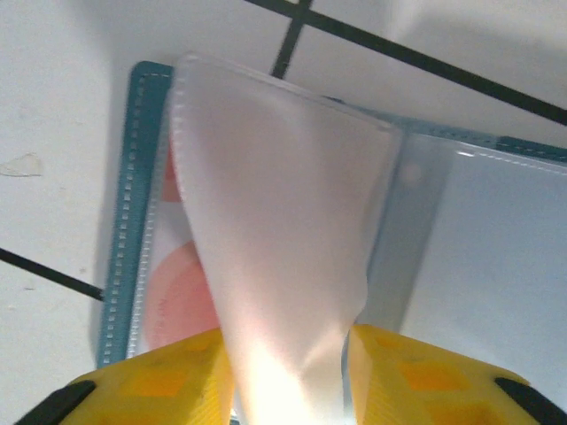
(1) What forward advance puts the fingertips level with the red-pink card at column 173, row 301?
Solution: Approximately 1.4 cm
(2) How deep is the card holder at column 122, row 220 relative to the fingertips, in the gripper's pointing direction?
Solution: Approximately 2.2 cm
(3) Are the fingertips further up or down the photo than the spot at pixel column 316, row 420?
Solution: Up
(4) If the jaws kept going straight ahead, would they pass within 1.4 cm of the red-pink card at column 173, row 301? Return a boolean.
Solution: False
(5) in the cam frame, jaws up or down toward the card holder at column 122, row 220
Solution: Up
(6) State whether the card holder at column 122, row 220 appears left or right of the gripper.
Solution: Left
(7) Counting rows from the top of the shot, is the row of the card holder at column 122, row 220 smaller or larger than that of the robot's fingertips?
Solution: Smaller
